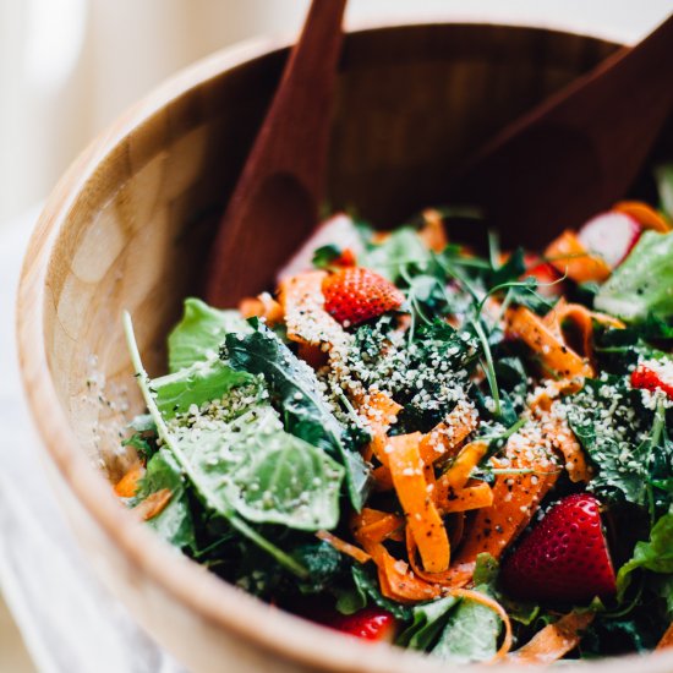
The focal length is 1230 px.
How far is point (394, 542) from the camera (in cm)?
32.7
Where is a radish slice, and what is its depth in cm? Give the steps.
Pixel: (323, 237)
Edge pixels: (277, 275), (354, 224)
Apparent size = sqrt((354 - 277)**2 + (275 - 224)**2) = 92 px
Physical size ~ 3.1 cm
Distance from the camera = focal length * physical size / apparent size = 1230 * 3.1 / 92 = 41.4 cm
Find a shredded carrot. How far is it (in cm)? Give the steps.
Pixel: (419, 502)
Edge pixels: (398, 435), (441, 572)
Apparent size = sqrt((441 - 398)**2 + (572 - 435)**2) = 144 px
Physical size ~ 3.6 cm
Distance from the camera = focal length * physical size / apparent size = 1230 * 3.6 / 144 = 30.8 cm
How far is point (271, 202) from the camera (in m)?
0.411
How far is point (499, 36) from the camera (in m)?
0.428
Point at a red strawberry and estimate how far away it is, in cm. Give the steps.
Pixel: (563, 556)
Edge pixels: (521, 597), (600, 514)
Apparent size = sqrt((600 - 521)**2 + (597 - 514)**2) = 115 px
Physical size ~ 3.0 cm
Distance from the camera = focal length * physical size / apparent size = 1230 * 3.0 / 115 = 32.1 cm
